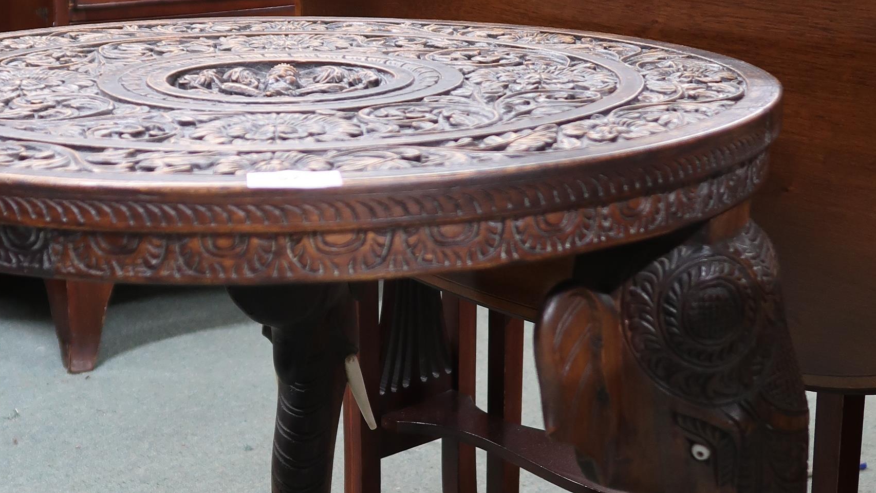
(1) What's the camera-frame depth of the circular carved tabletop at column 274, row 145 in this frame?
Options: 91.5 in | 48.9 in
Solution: 48.9 in
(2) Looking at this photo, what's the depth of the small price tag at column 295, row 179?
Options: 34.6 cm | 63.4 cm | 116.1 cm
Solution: 116.1 cm
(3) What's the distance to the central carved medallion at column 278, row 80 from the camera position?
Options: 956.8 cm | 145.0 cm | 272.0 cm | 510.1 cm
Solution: 145.0 cm
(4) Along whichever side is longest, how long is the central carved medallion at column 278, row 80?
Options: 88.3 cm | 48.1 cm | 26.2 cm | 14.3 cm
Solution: 14.3 cm
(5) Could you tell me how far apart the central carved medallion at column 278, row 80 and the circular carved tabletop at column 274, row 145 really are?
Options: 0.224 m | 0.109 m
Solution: 0.224 m
